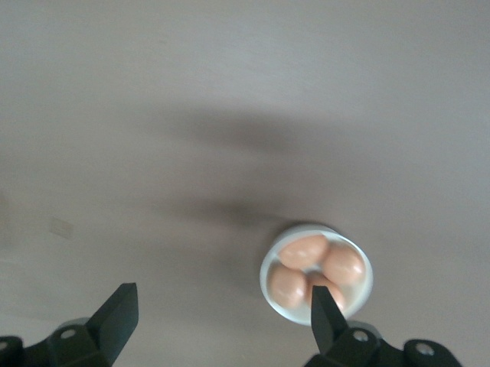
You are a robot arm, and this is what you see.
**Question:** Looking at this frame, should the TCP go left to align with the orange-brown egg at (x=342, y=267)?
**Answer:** No.

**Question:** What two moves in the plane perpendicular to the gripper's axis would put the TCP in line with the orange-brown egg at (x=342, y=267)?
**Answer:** Shift 116 mm to the right and 47 mm down.

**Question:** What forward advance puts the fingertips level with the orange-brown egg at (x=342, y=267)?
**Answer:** Still 150 mm.

